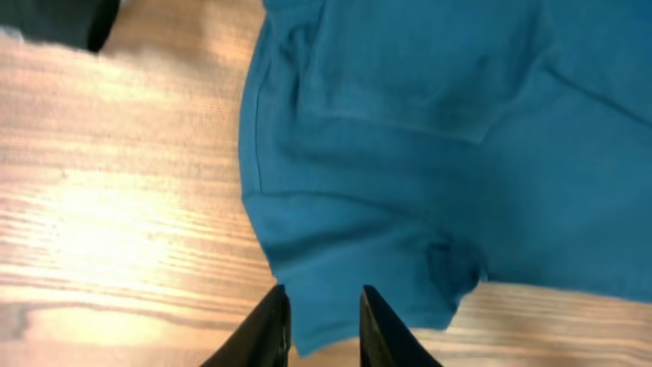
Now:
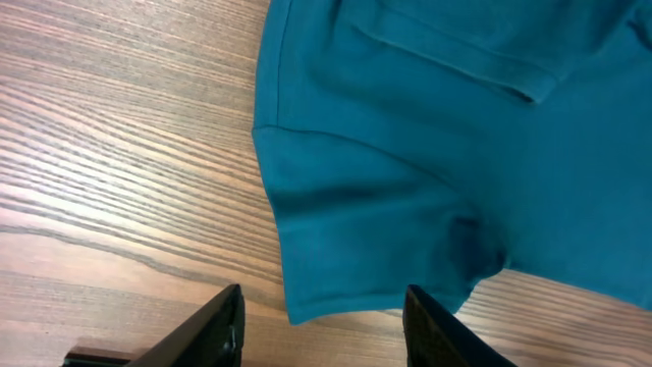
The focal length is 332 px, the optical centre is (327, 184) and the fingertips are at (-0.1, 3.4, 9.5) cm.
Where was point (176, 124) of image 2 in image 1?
[179, 201]
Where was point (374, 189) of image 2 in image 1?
[353, 230]
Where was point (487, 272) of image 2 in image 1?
[465, 288]
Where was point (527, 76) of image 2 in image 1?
[464, 123]
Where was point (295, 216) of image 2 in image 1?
[290, 262]
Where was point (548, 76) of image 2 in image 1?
[482, 121]
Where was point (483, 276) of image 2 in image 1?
[463, 292]
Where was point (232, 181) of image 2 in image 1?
[231, 241]
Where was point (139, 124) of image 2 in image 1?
[148, 206]
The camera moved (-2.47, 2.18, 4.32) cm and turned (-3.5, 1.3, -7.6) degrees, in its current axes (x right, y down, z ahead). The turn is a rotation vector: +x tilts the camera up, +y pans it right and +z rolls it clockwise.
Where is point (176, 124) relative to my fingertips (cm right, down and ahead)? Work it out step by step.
In image 1: (179, 201)
Lens distortion: small
Without the rotation = (179, 201) rotated by (3.5, -1.3, 7.6) degrees = (170, 160)
Shift in y = 160 − 124 = 36 px
Pixels from centre = 160 − 184 = -24 px
Depth = (focal length × move down − pixels from centre × move ahead) / shift = (332 × 2.18 − (-24) × 4.32) / 36 = (723.76 − (-103.68)) / 36 = 827.44 / 36 = 23.0 cm
Right of the camera = (x − centre x) × depth / focal length = (176 − 327) × 23.0 / 332 = -10.5 cm
Down from the camera = (y − centre y) × depth / focal length = (124 − 184) × 23.0 / 332 = -4.2 cm
From the fingertips = (right, down, depth) − fingertips = (-10.5, -4.2, 23.0) − (-0.1, 3.4, 9.5) = (-10.4, -7.6, 13.5) cm
If I closed now, would that point be between the fingertips? no
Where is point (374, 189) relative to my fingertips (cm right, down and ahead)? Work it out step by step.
In image 1: (353, 230)
Lens distortion: small
Without the rotation = (353, 230) rotated by (3.5, -1.3, 7.6) degrees = (340, 212)
Shift in x = 340 − 374 = -34 px
Pixels from centre = 340 − 327 = 13 px
Depth = (focal length × move right − pixels from centre × move ahead) / shift = (332 × (-2.47) − 13 × 4.32) / (-34) = (-820.04 − 56.16) / (-34) = -876.2 / (-34) = 25.8 cm
Right of the camera = (x − centre x) × depth / focal length = (374 − 327) × 25.8 / 332 = 3.7 cm
Down from the camera = (y − centre y) × depth / focal length = (189 − 184) × 25.8 / 332 = 0.4 cm
From the fingertips = (right, down, depth) − fingertips = (3.7, 0.4, 25.8) − (-0.1, 3.4, 9.5) = (3.8, -3.0, 16.3) cm
If I closed now, would that point be between the fingertips? no
